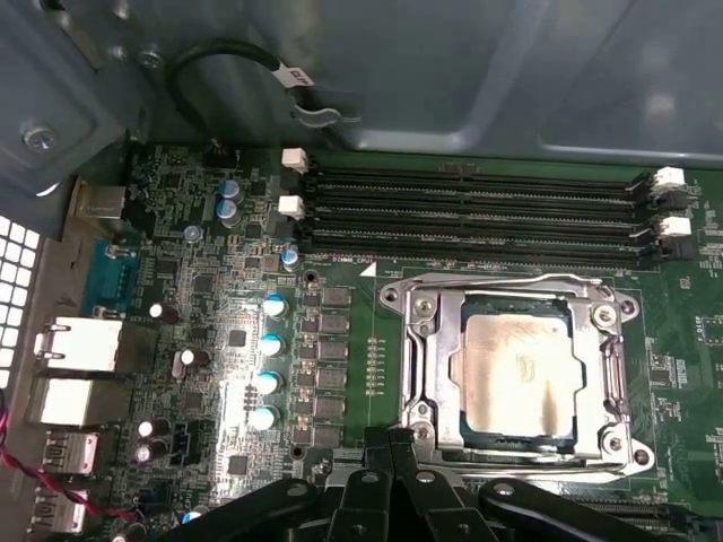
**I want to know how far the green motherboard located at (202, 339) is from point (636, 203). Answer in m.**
0.182 meters

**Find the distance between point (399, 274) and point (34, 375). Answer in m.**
0.129 meters

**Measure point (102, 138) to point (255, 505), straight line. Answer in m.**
0.116 meters

